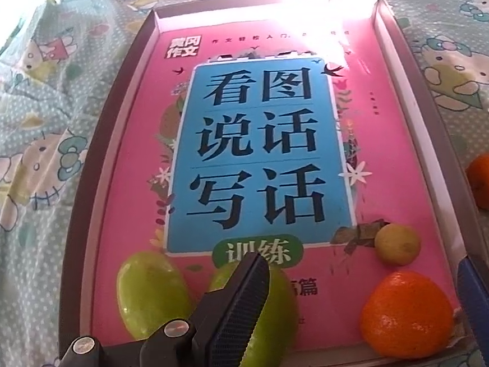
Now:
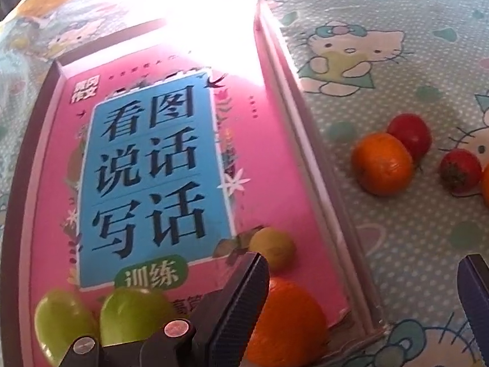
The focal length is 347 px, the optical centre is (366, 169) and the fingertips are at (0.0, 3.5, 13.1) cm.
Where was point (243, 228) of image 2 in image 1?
[364, 219]
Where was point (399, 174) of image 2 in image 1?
out of view
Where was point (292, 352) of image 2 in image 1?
[428, 342]
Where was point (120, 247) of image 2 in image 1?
[223, 216]
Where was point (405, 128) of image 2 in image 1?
out of view
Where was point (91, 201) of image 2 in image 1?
[189, 163]
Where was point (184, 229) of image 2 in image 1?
[301, 211]
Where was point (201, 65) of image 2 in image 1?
[316, 50]
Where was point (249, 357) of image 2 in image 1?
[374, 345]
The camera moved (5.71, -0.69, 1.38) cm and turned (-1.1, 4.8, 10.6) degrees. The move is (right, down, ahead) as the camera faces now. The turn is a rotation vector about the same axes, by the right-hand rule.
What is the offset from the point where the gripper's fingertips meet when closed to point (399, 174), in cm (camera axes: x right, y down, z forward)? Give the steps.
In image 1: out of view, so can't triangulate
Depth ≈ 20.2 cm
Right of the camera = (x - centre x) * depth / focal length = (399 - 366) * 20.2 / 347 = 1.9 cm
Down from the camera = (y - centre y) * depth / focal length = (174 - 169) * 20.2 / 347 = 0.3 cm
Offset = (right, down, depth) - fingertips = (1.9, 0.3, 20.2) - (0.0, 3.5, 13.1) = (1.9, -3.2, 7.1) cm
Would closing now pinch that exact spot? no
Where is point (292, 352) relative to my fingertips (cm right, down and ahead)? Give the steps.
In image 1: (428, 342)
Lens distortion: too large to triangulate
Depth ≈ 12.3 cm
Right of the camera ≈ -3.0 cm
Down from the camera ≈ 7.3 cm
Offset = (right, down, depth) - fingertips = (-3.0, 7.3, 12.3) - (0.0, 3.5, 13.1) = (-3.0, 3.8, -0.8) cm
Would closing now pinch that exact spot? no
